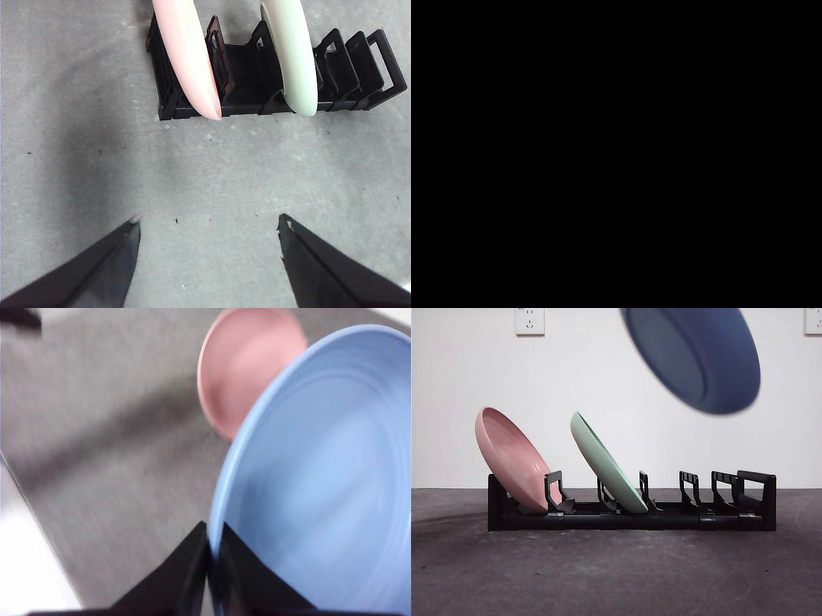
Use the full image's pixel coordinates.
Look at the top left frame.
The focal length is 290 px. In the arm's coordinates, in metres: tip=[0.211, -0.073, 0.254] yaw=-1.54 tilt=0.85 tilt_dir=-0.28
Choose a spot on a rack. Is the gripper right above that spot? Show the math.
Rack: at (244, 71)
Spot straight below the gripper: (142, 266)
Error right in the image ≈ 0.126 m
Error up in the image ≈ 0.287 m
Image right, in the arm's axes = (cos(yaw), sin(yaw)) = (cos(-1.54), sin(-1.54)) = (0.031, -1.000)
Image up, in the arm's axes = (-sin(yaw), cos(yaw)) = (1.000, 0.031)
Move = error right × image right + error up × image up = 0.126 × (0.031, -1.000) + 0.287 × (1.000, 0.031) = (0.291, -0.117) m
New position = tip + move = (0.211, -0.073) + (0.291, -0.117) = (0.502, -0.190) m
Distance to move = √(0.291² + (-0.117)²) = 0.314 m
Lined up (within 0.02 m)? 0.314 ≥ 0.02, so no
